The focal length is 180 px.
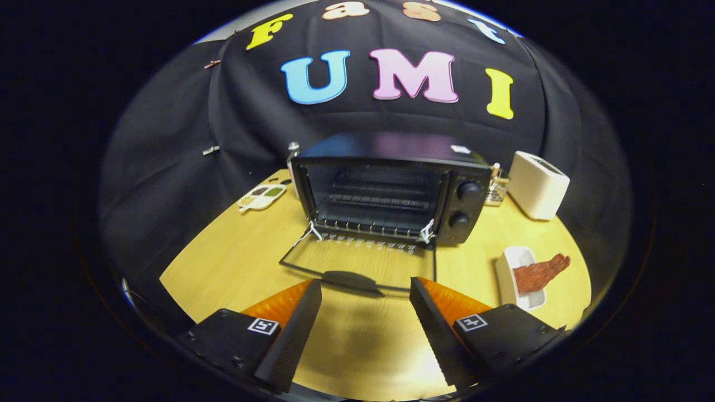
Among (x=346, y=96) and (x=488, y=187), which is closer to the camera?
(x=488, y=187)

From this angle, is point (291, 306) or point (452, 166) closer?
point (291, 306)

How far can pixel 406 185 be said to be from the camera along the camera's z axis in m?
0.42

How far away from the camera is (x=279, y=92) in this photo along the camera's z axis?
2.019ft

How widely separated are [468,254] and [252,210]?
609 millimetres

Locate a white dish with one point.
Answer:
(510, 278)

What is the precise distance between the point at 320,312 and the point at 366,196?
11.63 inches

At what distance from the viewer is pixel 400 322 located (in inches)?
7.98

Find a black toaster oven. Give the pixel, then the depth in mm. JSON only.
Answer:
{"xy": [391, 184], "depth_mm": 425}

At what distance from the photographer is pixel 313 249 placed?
13.74 inches

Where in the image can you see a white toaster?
(537,184)

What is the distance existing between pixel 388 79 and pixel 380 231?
27.45 inches

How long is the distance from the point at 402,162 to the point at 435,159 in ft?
0.16

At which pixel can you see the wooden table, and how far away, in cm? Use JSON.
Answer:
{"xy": [234, 262], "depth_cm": 31.7}

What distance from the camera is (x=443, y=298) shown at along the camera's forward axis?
3.91 inches

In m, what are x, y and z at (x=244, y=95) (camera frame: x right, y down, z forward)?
(-0.580, -0.636, 0.581)

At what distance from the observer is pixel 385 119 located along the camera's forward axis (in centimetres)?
67.7

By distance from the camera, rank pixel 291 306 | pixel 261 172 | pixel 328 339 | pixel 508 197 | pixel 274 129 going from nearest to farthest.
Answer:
pixel 291 306 < pixel 328 339 < pixel 508 197 < pixel 274 129 < pixel 261 172

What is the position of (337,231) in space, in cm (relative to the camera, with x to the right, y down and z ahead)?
(-5.2, 5.4, 36.1)

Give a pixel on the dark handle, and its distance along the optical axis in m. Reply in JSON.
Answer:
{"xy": [349, 278], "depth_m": 0.263}

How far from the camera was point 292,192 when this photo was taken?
595 mm

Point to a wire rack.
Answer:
(375, 204)

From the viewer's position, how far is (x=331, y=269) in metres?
0.30
